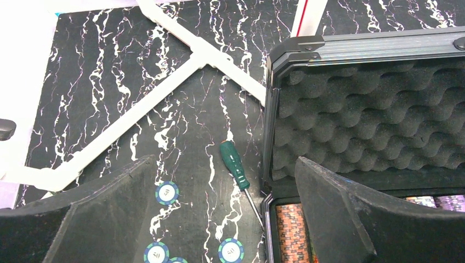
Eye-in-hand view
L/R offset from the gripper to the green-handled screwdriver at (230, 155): right 5 millimetres
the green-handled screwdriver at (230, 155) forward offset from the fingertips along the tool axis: 145 millimetres
